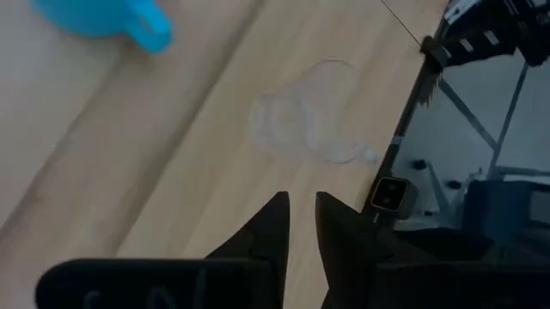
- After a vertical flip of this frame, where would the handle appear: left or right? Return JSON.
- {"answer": "left"}
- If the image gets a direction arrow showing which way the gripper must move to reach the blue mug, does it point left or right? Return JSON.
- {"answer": "left"}
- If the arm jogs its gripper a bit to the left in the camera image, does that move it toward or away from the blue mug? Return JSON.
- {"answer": "toward"}
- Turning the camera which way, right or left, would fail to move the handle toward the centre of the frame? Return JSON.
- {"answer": "right"}
